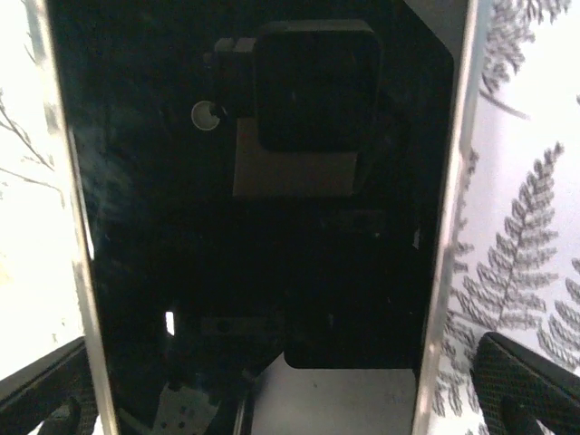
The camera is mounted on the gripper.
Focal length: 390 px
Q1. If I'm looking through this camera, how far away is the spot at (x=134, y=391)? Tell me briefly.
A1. Roughly 95 mm from the viewpoint.

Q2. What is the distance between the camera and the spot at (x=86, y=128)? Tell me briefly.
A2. Close to 79 mm.

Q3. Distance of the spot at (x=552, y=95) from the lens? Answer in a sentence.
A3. That's 79 mm.

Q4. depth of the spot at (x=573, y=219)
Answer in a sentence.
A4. It's roughly 87 mm from the lens.

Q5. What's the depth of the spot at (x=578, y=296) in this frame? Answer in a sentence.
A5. It's 92 mm away.

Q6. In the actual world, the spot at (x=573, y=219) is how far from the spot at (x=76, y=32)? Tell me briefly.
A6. Straight line: 111 mm.

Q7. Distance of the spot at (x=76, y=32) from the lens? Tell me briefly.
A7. Approximately 74 mm.

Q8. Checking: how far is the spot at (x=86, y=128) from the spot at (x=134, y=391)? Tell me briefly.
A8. 64 mm or so.

